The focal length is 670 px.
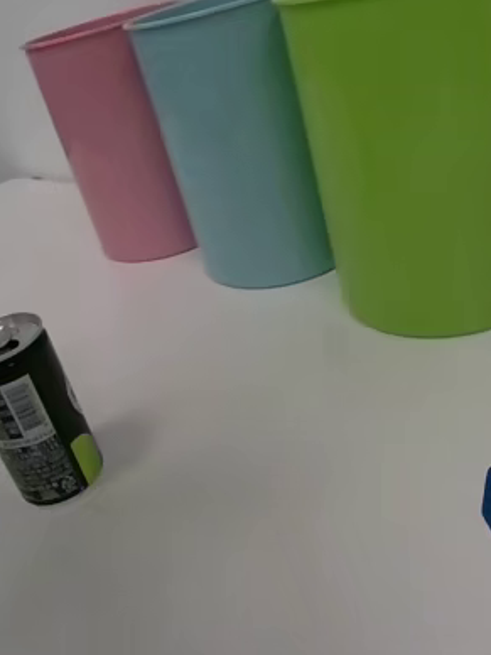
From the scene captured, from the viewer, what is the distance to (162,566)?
1.088 feet

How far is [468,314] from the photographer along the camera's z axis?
43.0 centimetres

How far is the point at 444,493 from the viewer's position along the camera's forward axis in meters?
0.330

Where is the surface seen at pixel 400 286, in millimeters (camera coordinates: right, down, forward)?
(101, -27, 432)

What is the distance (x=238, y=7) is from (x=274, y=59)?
0.143 feet

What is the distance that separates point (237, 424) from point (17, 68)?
760 mm

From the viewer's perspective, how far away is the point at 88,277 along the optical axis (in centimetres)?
67.2

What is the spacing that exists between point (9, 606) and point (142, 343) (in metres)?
0.237

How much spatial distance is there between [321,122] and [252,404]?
0.182 m

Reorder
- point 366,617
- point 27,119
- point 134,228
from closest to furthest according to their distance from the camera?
point 366,617, point 134,228, point 27,119

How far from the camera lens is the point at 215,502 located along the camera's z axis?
361 mm

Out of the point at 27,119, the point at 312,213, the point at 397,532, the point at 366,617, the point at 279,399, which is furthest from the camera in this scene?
the point at 27,119

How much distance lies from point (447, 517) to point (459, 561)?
0.026 metres

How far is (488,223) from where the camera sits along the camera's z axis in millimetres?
400

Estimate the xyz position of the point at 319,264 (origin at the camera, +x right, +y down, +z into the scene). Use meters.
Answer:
(0.061, -0.053, 0.550)

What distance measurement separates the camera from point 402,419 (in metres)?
0.383

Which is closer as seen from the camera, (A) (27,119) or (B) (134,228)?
(B) (134,228)

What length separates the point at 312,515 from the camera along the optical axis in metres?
0.337

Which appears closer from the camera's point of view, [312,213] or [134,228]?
[312,213]

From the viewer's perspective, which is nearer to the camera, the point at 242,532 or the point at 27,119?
the point at 242,532

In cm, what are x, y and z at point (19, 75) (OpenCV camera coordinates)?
(-33.1, -37.0, 95.1)

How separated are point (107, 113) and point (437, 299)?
0.341 meters

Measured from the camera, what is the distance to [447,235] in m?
0.403
